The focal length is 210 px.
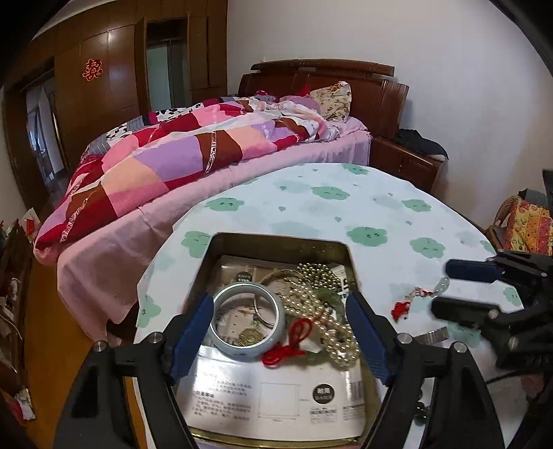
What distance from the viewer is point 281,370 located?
0.16m

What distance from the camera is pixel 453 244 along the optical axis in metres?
0.28

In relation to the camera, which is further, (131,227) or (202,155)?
(202,155)

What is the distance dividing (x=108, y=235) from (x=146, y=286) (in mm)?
492

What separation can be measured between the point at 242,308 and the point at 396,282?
190 mm

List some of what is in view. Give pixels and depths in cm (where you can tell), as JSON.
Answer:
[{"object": "wooden nightstand", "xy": [404, 162], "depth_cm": 121.8}, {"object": "red cord", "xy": [294, 342]}, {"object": "pale blue bangle", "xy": [247, 323]}, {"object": "open metal tin", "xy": [277, 242], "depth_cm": 23.3}, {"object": "round table", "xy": [346, 214], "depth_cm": 33.6}, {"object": "patchwork quilt", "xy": [180, 155], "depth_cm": 69.0}]

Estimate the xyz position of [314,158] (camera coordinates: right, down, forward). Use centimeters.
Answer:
(18.6, -41.1, 103.8)

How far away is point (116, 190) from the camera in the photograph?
0.55 metres

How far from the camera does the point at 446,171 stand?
1.27m

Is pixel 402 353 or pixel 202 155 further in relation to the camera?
pixel 202 155

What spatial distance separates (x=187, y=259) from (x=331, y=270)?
0.18 meters

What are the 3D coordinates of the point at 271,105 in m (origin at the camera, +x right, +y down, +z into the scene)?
(-0.056, -0.967, 1.335)

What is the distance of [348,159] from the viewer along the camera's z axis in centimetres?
123.1

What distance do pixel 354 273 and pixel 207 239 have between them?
19.2 centimetres

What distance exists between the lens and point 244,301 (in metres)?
0.21

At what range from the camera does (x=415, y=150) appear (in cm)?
117.6

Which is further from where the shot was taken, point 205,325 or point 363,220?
point 363,220

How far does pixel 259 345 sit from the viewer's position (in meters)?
0.16
